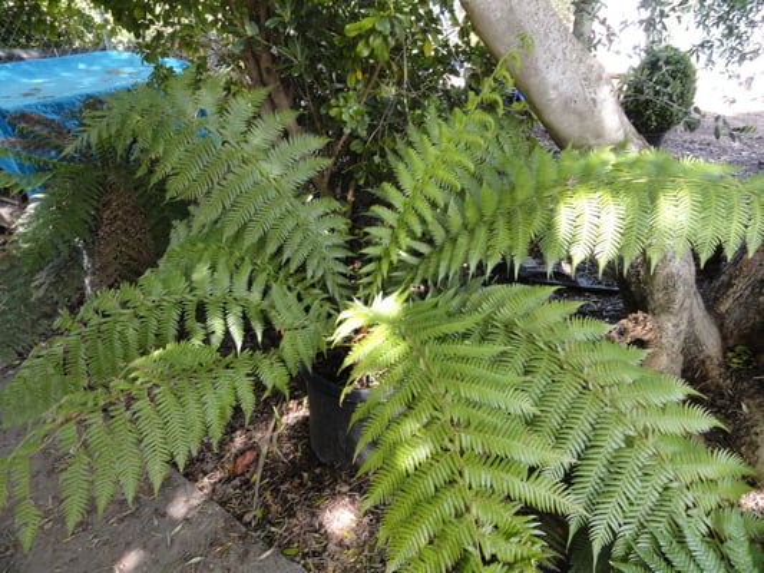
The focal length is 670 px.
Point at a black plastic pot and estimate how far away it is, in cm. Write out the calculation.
Location: (334, 421)
Edges: (321, 376), (346, 469)
Span in the image = √((346 − 321)² + (469 − 376)²) = 96 px
Real span ≈ 25.0 cm
Distance = focal length × real span / span in the image = 670 × 25.0 / 96 = 174.5 cm
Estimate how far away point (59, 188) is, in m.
1.796
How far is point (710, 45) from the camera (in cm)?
202.5
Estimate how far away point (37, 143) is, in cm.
181.2
